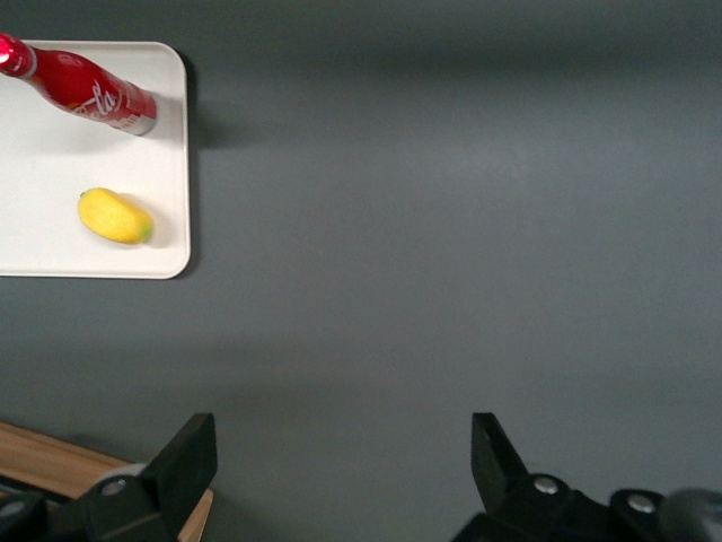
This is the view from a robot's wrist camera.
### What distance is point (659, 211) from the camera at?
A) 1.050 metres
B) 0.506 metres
B

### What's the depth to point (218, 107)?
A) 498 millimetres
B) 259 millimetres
A

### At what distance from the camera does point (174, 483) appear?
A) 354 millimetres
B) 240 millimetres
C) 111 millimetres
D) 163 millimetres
C

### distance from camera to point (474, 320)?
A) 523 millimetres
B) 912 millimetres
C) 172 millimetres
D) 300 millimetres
A

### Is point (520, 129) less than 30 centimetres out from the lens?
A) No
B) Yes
A

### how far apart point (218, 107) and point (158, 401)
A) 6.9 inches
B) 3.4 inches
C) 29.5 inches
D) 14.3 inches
D

